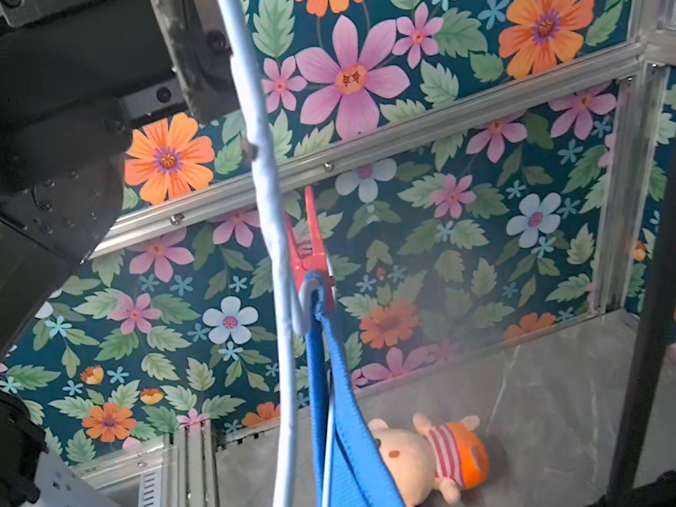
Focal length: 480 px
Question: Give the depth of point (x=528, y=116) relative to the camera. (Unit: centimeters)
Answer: 72.1 centimeters

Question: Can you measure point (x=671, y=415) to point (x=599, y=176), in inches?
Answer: 12.9 inches

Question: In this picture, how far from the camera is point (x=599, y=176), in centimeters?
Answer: 80.2 centimeters

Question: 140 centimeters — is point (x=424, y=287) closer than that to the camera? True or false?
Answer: True

